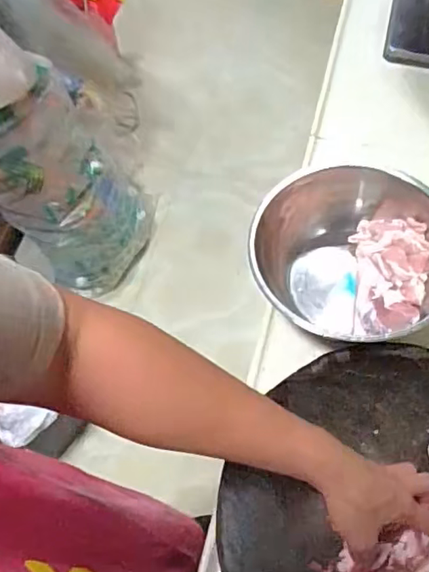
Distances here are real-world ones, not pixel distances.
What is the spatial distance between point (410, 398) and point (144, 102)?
1687mm

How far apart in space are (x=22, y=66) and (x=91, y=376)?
1.176m

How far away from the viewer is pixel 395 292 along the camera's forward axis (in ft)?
2.168

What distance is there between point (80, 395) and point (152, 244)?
1457 millimetres

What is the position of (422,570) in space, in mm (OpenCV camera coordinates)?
(198, 271, 458)

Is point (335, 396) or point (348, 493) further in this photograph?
point (335, 396)

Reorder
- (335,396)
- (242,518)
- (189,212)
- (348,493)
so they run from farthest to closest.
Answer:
1. (189,212)
2. (335,396)
3. (242,518)
4. (348,493)

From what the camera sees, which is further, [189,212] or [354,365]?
[189,212]

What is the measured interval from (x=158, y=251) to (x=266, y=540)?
4.460ft

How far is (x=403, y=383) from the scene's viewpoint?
1.913ft

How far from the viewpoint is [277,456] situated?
41.1 cm

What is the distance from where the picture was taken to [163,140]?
1.896 metres

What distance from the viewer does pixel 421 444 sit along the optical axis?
0.543 m

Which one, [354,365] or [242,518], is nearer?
[242,518]

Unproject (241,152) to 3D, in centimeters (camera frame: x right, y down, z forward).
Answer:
(10.6, -41.2, 177.2)

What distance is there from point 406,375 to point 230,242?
115.6cm

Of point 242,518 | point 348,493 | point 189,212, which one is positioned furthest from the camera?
point 189,212

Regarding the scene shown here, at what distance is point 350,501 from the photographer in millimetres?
418

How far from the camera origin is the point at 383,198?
0.700 metres

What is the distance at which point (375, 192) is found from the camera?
0.700 meters

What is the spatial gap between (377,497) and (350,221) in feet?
1.311

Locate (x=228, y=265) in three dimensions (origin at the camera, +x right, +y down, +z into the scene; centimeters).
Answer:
(5.8, -5.5, 168.1)

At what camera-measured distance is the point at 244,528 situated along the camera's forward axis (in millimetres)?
522
